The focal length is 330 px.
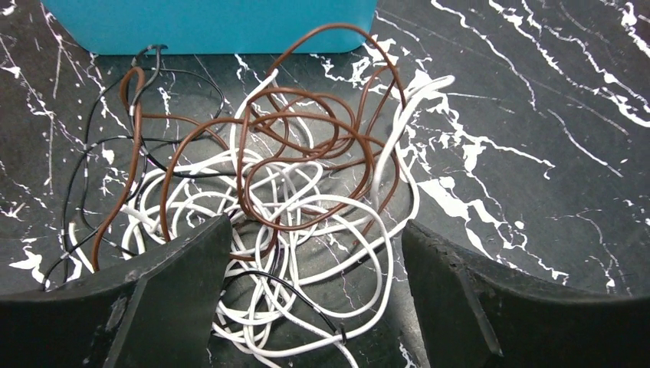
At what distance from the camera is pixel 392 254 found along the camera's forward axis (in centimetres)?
16.6

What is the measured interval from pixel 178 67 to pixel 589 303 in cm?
21.2

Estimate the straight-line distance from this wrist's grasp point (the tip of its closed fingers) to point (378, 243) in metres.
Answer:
0.038

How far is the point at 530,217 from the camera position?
176 millimetres

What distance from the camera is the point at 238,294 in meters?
0.157

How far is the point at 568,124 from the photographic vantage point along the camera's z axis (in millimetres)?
196

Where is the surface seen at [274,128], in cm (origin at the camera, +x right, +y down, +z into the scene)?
(-2.5, -3.3, 18.6)

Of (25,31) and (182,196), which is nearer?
(182,196)

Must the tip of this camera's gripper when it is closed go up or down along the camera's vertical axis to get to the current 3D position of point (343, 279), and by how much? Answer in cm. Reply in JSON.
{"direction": "down", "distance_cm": 2.7}

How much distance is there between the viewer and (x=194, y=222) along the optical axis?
6.58 inches

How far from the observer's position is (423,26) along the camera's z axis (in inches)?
8.46

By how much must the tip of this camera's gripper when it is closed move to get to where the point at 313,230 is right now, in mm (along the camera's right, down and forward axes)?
(0, 4, 18)

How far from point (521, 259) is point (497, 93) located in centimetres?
9.9

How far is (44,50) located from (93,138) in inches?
2.78

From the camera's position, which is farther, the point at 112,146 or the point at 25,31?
the point at 25,31

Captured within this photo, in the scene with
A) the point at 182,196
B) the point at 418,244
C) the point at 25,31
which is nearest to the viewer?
the point at 418,244

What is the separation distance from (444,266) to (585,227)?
12.8 cm

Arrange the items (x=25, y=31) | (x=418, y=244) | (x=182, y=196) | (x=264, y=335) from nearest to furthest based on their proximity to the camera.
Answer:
(x=418, y=244) < (x=264, y=335) < (x=182, y=196) < (x=25, y=31)

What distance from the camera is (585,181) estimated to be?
18.4 centimetres

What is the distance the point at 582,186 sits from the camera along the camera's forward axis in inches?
7.21

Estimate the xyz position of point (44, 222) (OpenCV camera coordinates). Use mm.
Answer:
(-137, 18, 163)

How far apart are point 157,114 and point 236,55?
5.9cm

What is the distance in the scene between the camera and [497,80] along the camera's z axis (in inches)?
8.02

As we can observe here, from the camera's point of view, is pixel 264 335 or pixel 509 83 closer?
pixel 264 335

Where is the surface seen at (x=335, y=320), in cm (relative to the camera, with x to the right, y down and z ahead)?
(0.8, 6.3, 15.5)

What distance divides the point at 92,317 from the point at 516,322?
0.081 metres

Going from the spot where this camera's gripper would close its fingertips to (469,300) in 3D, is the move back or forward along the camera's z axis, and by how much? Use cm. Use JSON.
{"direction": "back", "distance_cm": 6.5}
